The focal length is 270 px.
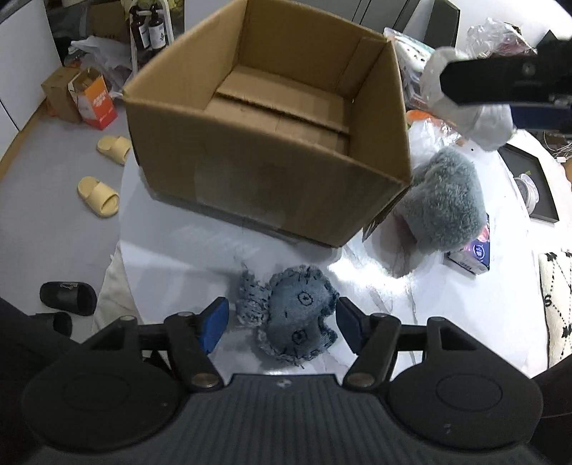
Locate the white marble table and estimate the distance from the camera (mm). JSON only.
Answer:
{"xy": [179, 250], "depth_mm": 183}

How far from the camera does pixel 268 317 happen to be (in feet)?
0.509

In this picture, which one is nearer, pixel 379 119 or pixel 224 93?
pixel 379 119

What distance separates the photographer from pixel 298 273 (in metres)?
0.164

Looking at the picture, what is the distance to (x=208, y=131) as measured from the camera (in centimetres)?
11.5

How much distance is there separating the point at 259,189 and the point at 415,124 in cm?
17.6

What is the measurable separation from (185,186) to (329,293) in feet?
0.375

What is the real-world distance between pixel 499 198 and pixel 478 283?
0.561 feet

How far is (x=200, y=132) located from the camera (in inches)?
4.59

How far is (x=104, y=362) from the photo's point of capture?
2.24 inches

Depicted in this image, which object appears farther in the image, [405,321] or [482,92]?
[405,321]

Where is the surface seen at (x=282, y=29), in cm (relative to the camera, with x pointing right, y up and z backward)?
(-0.1, 22.0, -21.6)

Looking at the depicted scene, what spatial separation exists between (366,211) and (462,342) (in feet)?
0.287

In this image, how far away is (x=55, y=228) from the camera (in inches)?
31.30

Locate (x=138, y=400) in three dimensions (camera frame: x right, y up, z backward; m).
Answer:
(-0.033, -0.037, -0.046)

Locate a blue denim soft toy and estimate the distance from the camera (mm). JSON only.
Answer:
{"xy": [291, 322], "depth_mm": 147}

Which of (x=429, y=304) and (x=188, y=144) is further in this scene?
(x=429, y=304)

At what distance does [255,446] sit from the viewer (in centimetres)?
3.9

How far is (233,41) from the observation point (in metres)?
0.211
